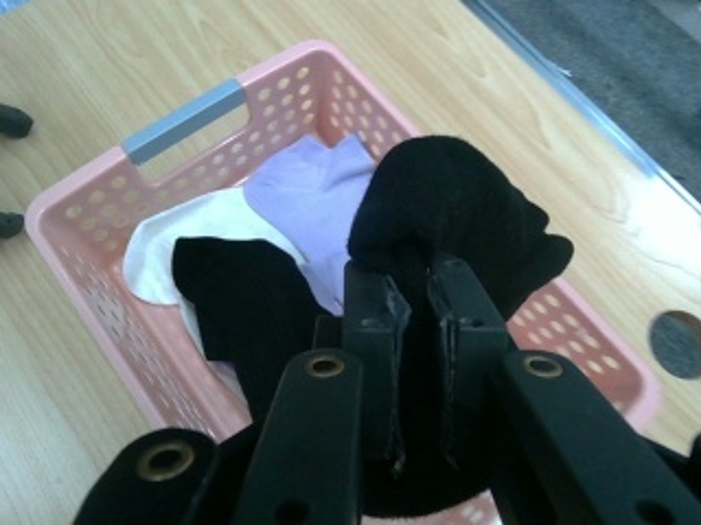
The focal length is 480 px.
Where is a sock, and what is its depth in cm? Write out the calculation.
Pixel: (244, 285)
Opposite edges: (203, 339), (303, 276)
Size in the image = sqrt((303 - 203)^2 + (339 - 276)^2) = 118 px
Real size: about 7.2 cm
Depth = focal length * real size / size in the image = 480 * 7.2 / 118 = 29.3 cm
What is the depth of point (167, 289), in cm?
32.3
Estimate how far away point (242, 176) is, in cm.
35.2
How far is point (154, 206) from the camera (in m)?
0.314
